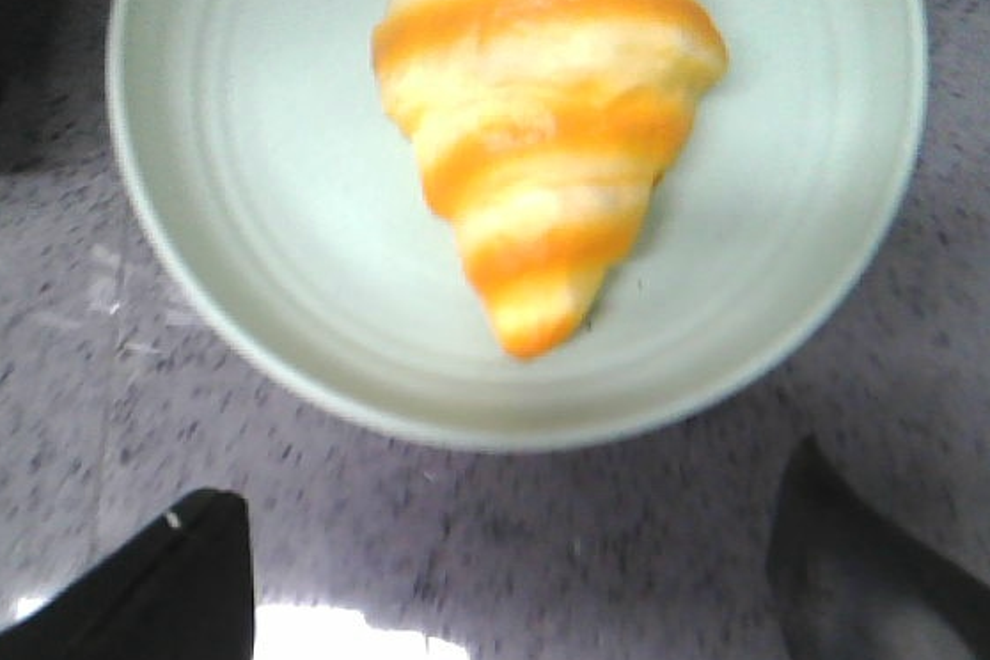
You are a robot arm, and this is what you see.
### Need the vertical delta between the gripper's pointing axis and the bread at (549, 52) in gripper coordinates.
up by 5.6 centimeters

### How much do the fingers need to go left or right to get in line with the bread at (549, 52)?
right by 0.9 centimeters

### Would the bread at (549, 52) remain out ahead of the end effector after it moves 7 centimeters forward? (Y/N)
Y

